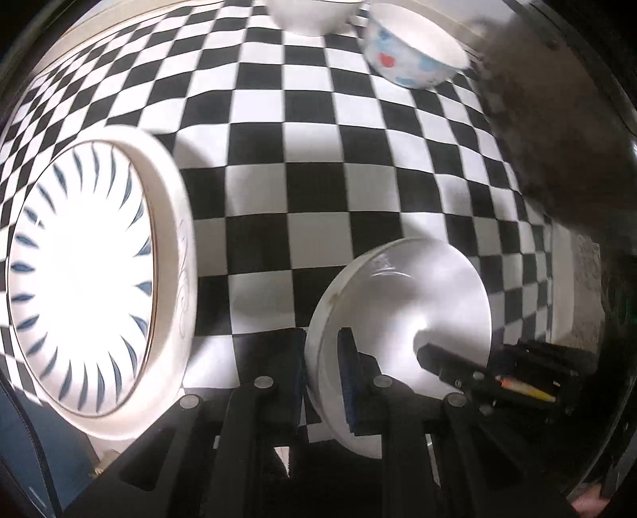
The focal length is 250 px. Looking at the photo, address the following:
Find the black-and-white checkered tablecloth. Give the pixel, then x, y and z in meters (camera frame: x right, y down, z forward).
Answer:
(318,191), at (0.000, -0.056, 0.166)

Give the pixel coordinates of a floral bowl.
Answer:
(414, 59)

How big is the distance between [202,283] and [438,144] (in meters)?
0.236

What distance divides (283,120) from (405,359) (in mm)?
201

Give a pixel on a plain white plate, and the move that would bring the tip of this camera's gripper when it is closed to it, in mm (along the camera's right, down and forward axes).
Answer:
[418,295], offset (69, -18, 28)

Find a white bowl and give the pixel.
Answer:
(314,15)

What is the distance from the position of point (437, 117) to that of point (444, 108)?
2.7 centimetres

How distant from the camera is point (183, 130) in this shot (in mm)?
145

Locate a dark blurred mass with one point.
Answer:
[557, 119]

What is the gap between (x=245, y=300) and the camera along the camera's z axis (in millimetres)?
153

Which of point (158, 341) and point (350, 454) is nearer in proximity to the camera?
point (158, 341)

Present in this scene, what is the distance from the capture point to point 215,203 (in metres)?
0.151

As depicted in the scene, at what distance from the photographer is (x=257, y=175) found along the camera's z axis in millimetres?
157

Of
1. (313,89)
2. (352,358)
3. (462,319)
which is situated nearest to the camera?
(352,358)

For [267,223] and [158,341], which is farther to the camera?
[267,223]

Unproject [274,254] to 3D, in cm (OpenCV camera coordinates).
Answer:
(-2.9, -1.1, 15.8)

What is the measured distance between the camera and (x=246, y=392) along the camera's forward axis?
0.072 m

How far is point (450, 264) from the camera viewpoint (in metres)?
0.133

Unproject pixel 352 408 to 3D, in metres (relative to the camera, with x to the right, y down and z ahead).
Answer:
(0.011, 0.045, 0.070)

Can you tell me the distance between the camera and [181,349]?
11.0 centimetres

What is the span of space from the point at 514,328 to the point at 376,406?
252 millimetres

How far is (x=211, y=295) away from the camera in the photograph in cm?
14.8
